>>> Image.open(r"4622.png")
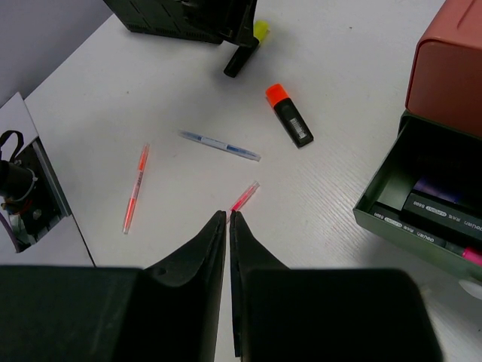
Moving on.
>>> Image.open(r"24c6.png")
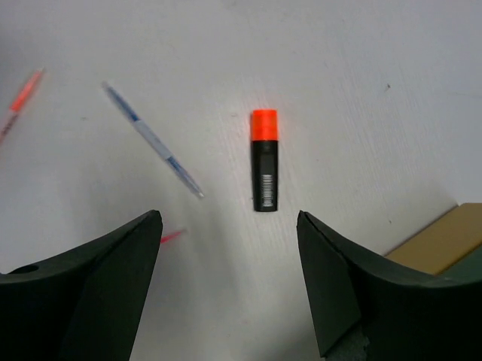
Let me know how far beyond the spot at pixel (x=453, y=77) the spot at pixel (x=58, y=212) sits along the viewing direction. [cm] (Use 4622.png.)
35.8

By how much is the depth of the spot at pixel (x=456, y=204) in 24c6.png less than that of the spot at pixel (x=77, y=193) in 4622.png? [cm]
18.8

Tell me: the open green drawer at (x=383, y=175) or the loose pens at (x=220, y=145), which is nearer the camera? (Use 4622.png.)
open green drawer

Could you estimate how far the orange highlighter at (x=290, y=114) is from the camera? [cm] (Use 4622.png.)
40.5

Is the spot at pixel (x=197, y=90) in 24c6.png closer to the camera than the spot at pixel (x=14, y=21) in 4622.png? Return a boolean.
True

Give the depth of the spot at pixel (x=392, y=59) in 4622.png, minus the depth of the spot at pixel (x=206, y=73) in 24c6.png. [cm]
8.6

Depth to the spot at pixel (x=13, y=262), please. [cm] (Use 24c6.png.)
28.7

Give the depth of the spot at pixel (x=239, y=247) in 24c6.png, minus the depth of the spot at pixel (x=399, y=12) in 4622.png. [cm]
-10.8

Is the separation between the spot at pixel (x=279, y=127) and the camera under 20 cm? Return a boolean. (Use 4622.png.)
False

